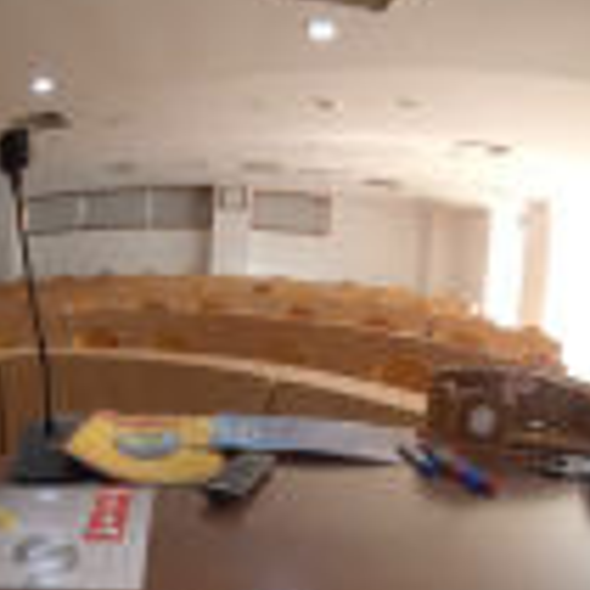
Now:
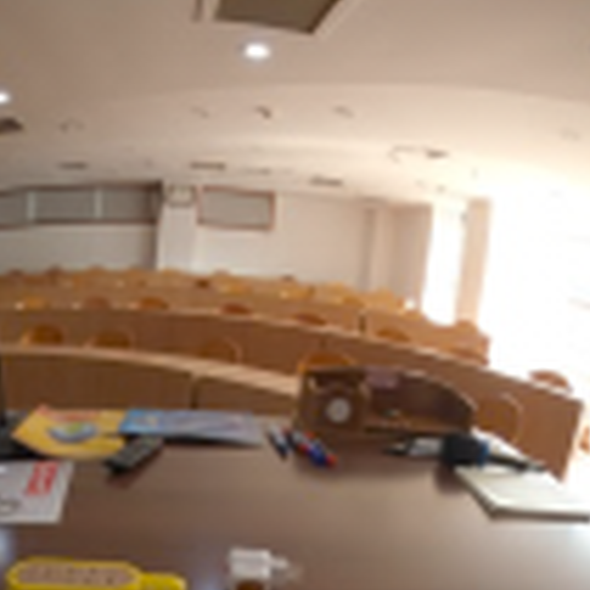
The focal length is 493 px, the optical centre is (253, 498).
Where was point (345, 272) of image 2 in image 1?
[404, 277]
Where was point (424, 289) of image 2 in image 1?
[485, 294]
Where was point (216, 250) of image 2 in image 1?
[271, 255]
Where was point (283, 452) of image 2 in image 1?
[428, 472]
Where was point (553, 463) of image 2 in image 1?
out of view
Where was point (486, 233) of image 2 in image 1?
[547, 235]
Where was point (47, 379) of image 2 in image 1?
[103, 384]
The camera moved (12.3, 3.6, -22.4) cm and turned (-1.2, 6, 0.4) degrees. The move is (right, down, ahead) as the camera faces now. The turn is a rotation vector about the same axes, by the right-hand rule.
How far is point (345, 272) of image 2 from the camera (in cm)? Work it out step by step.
Same point in image 1: (404, 277)
Lens distortion: too large to triangulate
Estimated depth: about 707.6 cm
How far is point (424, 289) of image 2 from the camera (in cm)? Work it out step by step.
Same point in image 1: (485, 294)
Lens distortion: too large to triangulate
Estimated depth: about 617.2 cm
